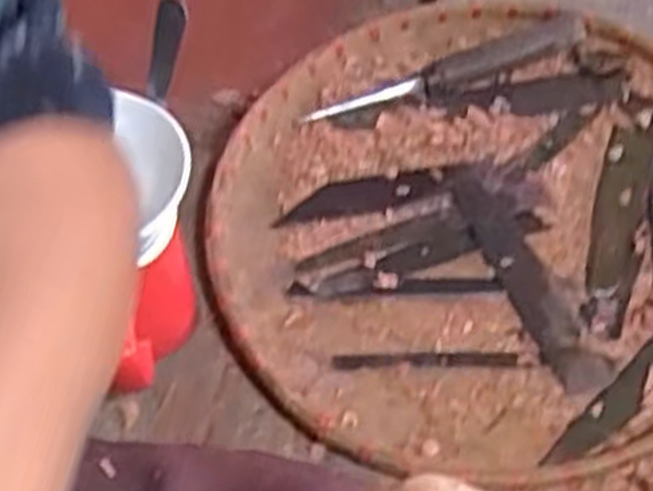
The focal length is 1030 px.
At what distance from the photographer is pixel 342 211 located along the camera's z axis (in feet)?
1.87

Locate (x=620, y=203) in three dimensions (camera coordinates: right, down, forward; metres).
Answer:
(0.161, -0.023, 0.560)

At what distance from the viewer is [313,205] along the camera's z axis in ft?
1.89

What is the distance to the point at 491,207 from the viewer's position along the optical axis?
564 mm

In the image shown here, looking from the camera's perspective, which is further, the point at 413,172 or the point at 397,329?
the point at 413,172

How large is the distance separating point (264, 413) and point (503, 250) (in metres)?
0.15

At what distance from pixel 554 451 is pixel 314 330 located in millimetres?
134

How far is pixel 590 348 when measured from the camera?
0.51 meters

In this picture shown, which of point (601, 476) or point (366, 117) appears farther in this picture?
point (366, 117)

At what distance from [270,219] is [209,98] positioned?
0.516 feet

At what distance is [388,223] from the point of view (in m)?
0.56

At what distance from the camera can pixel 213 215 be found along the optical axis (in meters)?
0.56

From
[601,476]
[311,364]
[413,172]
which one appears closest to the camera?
[601,476]

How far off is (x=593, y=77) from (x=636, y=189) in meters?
0.09

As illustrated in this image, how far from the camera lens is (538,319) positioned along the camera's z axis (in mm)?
520

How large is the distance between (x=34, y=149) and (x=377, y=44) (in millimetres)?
388

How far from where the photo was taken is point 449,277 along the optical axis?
0.54 metres

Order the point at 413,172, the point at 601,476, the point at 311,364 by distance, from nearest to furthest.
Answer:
the point at 601,476 < the point at 311,364 < the point at 413,172

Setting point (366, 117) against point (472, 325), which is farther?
point (366, 117)

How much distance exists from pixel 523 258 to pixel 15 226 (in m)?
0.34

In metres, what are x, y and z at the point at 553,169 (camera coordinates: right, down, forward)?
(0.128, -0.043, 0.578)

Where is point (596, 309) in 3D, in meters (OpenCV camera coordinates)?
(0.137, 0.032, 0.521)

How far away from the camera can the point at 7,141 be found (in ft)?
0.89
